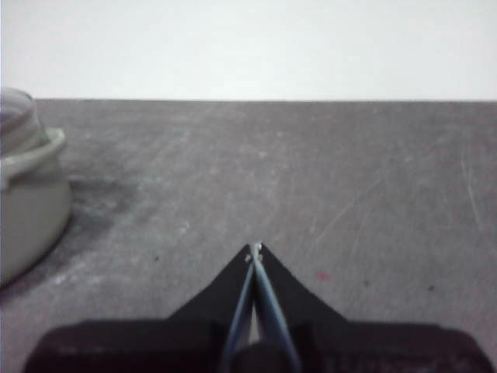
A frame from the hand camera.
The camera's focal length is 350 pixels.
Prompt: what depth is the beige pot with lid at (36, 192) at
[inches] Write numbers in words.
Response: twelve inches

